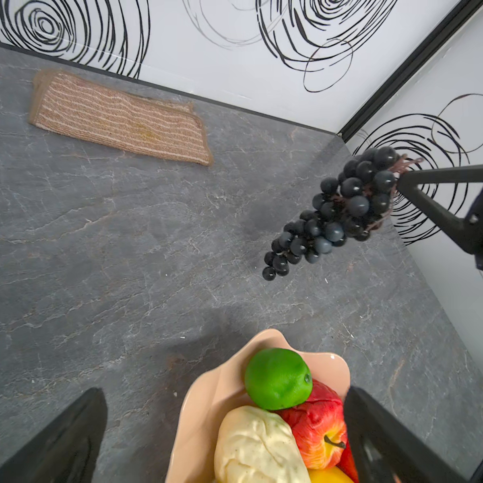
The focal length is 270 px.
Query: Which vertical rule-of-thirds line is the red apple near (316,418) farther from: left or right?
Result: left
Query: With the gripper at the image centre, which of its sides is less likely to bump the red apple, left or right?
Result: left
